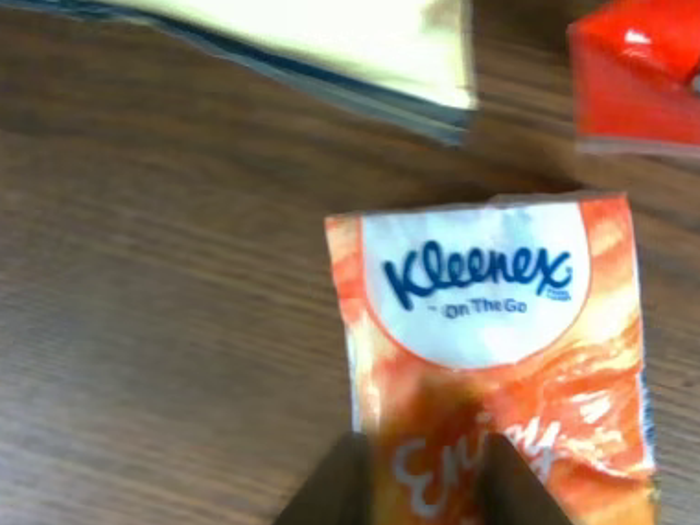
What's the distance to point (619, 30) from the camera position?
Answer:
Roughly 7.9 cm.
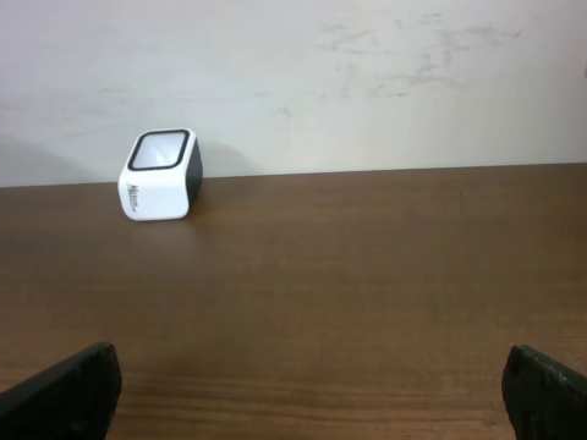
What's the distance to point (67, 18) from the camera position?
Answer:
Roughly 55.7 cm.
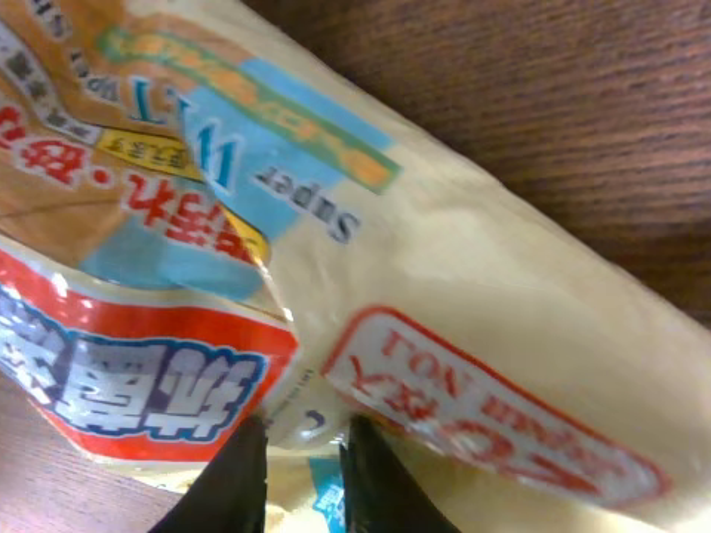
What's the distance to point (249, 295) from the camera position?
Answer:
Roughly 8.2 cm.
